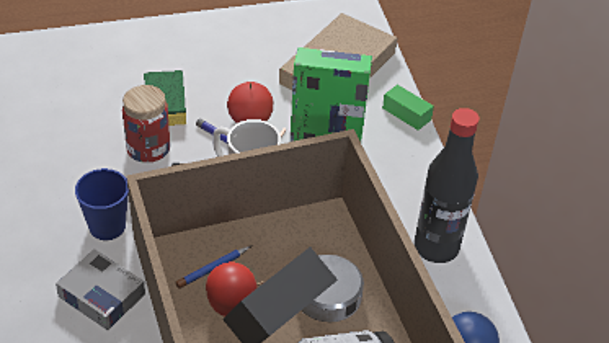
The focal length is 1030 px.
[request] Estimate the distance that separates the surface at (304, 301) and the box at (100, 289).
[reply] 0.27 metres
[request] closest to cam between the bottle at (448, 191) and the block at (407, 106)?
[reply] the bottle
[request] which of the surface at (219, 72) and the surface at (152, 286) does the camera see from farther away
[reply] the surface at (219, 72)
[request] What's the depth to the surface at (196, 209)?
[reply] 1.34 metres
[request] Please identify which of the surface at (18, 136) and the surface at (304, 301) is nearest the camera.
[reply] the surface at (304, 301)
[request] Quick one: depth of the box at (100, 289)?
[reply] 1.25 metres
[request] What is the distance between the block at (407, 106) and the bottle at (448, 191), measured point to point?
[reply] 0.28 metres
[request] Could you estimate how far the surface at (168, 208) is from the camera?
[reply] 1.32 metres
